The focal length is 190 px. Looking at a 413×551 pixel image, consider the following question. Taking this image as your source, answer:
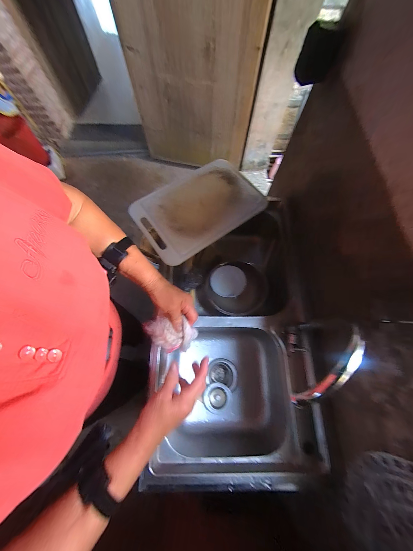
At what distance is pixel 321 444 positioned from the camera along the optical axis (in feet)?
1.500

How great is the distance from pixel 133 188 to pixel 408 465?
86.90 inches

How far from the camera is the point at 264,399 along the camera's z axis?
0.611 meters

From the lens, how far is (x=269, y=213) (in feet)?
2.369

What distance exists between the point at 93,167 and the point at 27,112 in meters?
0.505

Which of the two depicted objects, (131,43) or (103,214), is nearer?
(103,214)

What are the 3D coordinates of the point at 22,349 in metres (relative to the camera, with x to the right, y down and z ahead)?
(-0.173, 0.069, 0.181)

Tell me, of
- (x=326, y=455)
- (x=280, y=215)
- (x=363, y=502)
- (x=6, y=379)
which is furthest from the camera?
(x=280, y=215)

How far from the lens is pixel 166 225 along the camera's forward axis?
0.627m

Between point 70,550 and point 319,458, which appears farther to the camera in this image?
point 319,458

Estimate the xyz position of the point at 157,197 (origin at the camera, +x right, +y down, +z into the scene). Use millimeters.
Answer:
(-169, -270, 669)

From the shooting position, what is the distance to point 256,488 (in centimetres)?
42.1

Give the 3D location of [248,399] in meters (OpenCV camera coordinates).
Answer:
(0.134, 0.397, 0.617)

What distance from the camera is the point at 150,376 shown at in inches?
19.13

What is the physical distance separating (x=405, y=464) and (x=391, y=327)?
0.200 meters

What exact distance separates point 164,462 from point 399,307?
1.890 ft

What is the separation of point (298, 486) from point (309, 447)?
78 mm

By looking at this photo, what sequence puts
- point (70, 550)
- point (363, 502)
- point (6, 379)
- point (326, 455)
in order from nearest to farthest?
point (6, 379) < point (70, 550) < point (363, 502) < point (326, 455)

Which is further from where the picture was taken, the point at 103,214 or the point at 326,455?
the point at 326,455

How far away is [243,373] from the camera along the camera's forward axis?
0.653 m

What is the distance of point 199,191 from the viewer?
686 millimetres

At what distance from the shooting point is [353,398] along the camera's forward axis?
1.375 feet

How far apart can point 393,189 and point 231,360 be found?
60.2 cm
